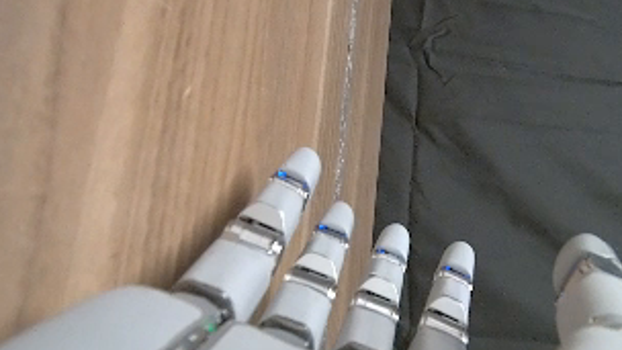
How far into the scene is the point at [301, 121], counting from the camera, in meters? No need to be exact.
Roughly 0.28 m.
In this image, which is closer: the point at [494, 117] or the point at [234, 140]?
the point at [234, 140]
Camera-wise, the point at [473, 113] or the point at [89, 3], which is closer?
The point at [89, 3], I think.
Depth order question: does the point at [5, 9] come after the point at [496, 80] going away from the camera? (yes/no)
No.
